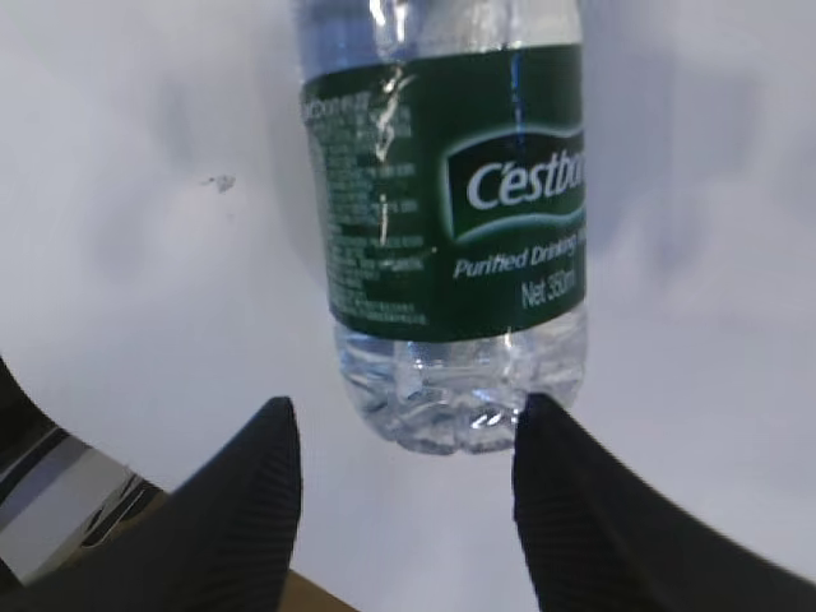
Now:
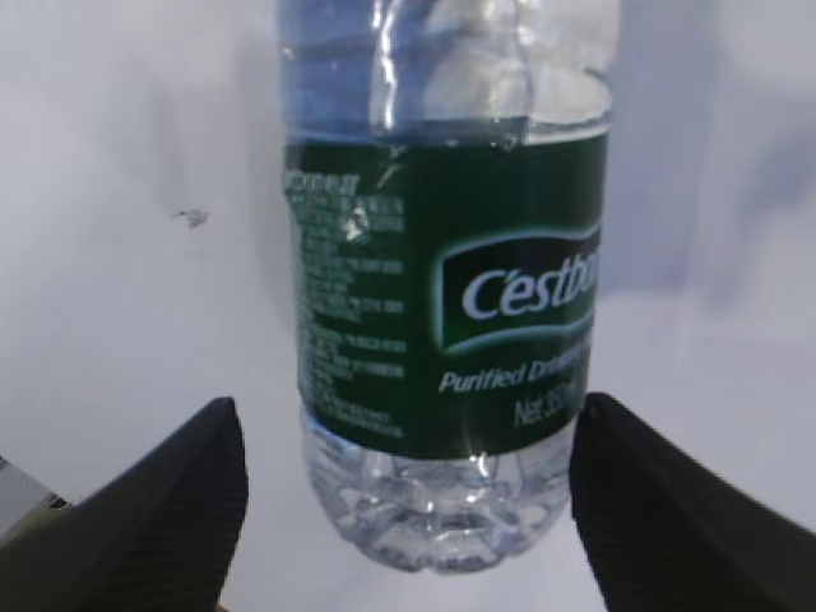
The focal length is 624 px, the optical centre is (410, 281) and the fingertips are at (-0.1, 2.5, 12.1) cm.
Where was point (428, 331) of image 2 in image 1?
[441, 224]
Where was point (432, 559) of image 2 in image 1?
[464, 443]
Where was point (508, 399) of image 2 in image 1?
[514, 282]
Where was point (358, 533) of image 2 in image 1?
[399, 432]
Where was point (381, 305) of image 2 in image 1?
[398, 206]
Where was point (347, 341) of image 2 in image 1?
[371, 244]
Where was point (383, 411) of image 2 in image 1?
[408, 302]
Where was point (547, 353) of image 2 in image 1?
[545, 240]
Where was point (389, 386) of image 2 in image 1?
[411, 278]
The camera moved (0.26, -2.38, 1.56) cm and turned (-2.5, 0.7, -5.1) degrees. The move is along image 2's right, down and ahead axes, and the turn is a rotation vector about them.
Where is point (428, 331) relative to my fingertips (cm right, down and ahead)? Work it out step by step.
Match in image 1: (441, 224)
Lens distortion: small
Corrected for the turn = (441, 224) rotated by (2.5, -0.7, 5.1) degrees = (440, 199)
Shift in y = 199 − 331 = -132 px
Pixels from centre = 199 − 281 = -82 px
Depth = (focal length × move down − pixels from centre × move ahead) ÷ shift = (624 × (-2.38) − (-82) × 1.56) ÷ (-132) = (-1485.12 − (-127.92)) ÷ (-132) = -1357.2 ÷ (-132) = 10.3 cm
Right of the camera = (x − centre x) × depth ÷ focal length = (428 − 410) × 10.3 ÷ 624 = 0.3 cm
Down from the camera = (y − centre y) × depth ÷ focal length = (331 − 281) × 10.3 ÷ 624 = 0.8 cm
Offset = (right, down, depth) − fingertips = (0.3, 0.8, 10.3) − (-0.1, 2.5, 12.1) = (0.4, -1.7, -1.8) cm
Is that point where the fingertips would close? no
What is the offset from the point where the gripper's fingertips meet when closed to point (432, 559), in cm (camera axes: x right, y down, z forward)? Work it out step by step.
Match in image 1: (464, 443)
Lens distortion: small
Corrected for the turn = (464, 443) rotated by (2.5, -0.7, 5.1) degrees = (443, 418)
Shift in y = 418 − 559 = -141 px
Pixels from centre = 418 − 281 = 137 px
Depth = (focal length × move down − pixels from centre × move ahead) ÷ shift = (624 × (-2.38) − 137 × 1.56) ÷ (-141) = (-1485.12 − 213.72) ÷ (-141) = -1698.84 ÷ (-141) = 12.0 cm
Right of the camera = (x − centre x) × depth ÷ focal length = (432 − 410) × 12.0 ÷ 624 = 0.4 cm
Down from the camera = (y − centre y) × depth ÷ focal length = (559 − 281) × 12.0 ÷ 624 = 5.3 cm
Offset = (right, down, depth) − fingertips = (0.4, 5.3, 12.0) − (-0.1, 2.5, 12.1) = (0.5, 2.8, -0.1) cm
Is that point where the fingertips would close? no
